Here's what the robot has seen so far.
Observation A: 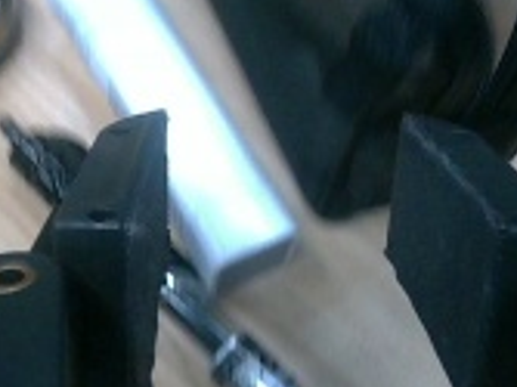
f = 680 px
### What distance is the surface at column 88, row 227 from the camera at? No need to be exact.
3in.

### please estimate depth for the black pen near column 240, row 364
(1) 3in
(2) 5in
2

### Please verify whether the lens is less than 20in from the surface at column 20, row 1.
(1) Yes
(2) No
1

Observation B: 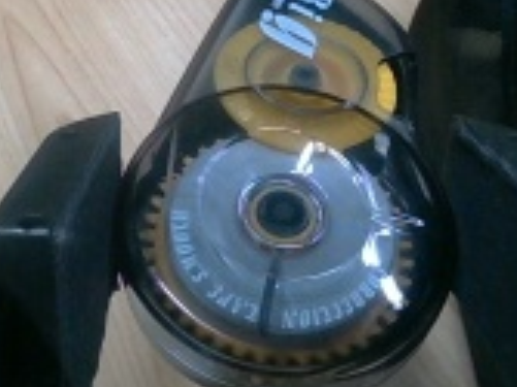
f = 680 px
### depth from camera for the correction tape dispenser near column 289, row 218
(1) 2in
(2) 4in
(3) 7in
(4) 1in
2

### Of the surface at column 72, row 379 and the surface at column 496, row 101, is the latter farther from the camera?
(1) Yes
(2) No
1

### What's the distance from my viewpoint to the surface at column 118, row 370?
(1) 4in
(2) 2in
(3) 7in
3

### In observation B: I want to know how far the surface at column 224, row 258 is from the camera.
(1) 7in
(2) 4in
2

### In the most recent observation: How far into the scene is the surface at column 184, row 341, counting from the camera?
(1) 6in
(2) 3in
2

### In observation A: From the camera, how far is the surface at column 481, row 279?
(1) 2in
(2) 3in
2

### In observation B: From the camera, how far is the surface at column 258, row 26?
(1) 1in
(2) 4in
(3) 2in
2

